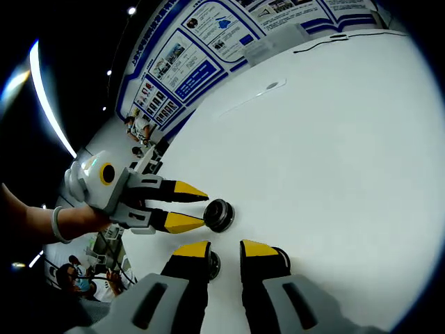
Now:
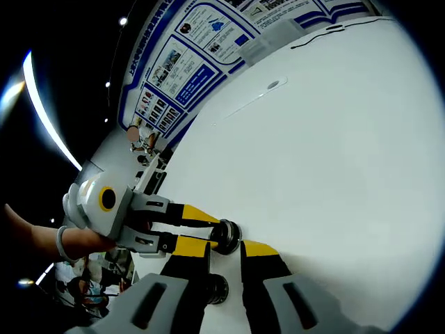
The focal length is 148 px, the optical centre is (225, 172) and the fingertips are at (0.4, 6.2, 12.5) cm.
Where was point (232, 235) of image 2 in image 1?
[226, 213]
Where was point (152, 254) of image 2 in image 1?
[143, 228]
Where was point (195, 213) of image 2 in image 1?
[185, 188]
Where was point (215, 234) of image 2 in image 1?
[209, 213]
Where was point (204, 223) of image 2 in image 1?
[193, 196]
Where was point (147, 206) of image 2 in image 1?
[142, 183]
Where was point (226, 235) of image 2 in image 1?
[220, 214]
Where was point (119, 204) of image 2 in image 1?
[118, 180]
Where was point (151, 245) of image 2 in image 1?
[143, 220]
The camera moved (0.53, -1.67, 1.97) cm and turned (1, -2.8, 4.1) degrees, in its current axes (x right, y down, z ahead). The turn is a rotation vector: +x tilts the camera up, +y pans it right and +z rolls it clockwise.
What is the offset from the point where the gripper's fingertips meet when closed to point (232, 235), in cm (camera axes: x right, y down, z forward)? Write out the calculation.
In image 1: (226, 213)
Lens distortion: too large to triangulate
Estimated depth ~ 15.3 cm
Right of the camera ~ 0.8 cm
Down from the camera ~ 7.0 cm
Offset = (right, down, depth) - fingertips = (0.8, 7.0, 15.3) - (0.4, 6.2, 12.5) = (0.4, 0.8, 2.8) cm
Between the fingers? no
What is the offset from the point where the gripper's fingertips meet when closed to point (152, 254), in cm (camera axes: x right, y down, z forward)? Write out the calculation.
In image 1: (143, 228)
Lens distortion: too large to triangulate
Estimated depth ~ 13.2 cm
Right of the camera ~ -8.1 cm
Down from the camera ~ 9.2 cm
Offset = (right, down, depth) - fingertips = (-8.1, 9.2, 13.2) - (0.4, 6.2, 12.5) = (-8.5, 3.0, 0.7) cm
Between the fingers? no
